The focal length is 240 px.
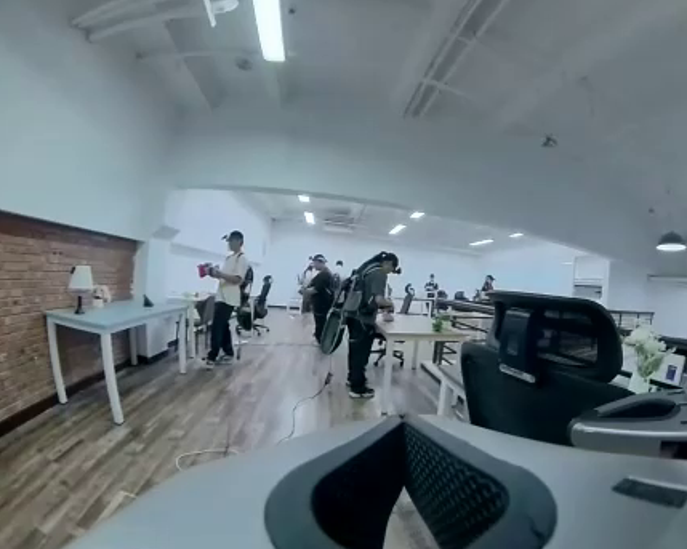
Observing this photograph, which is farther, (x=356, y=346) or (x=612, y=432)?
(x=356, y=346)

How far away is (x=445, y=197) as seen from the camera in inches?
107.79

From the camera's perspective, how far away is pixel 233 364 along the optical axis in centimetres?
286.5

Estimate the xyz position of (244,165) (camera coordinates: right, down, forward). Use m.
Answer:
(-1.145, -1.210, 2.643)

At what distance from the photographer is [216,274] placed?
268.9cm

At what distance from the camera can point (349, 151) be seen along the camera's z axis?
2.689m

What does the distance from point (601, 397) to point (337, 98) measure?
11.217 feet

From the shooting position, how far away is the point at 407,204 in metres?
2.727

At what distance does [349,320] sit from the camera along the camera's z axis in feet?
7.452

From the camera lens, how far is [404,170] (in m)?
2.710

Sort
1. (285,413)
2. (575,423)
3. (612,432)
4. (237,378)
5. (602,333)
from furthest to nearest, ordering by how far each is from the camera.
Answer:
(237,378) → (285,413) → (602,333) → (575,423) → (612,432)

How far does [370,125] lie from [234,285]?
2.455 meters

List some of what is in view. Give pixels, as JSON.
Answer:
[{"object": "chair", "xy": [556, 362]}]

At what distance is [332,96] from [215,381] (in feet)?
11.222

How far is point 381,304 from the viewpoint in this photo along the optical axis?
2.215m

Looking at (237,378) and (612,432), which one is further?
(237,378)

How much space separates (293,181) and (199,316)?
2054 millimetres

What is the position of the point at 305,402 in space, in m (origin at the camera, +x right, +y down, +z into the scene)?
(-0.387, 1.142, 2.058)
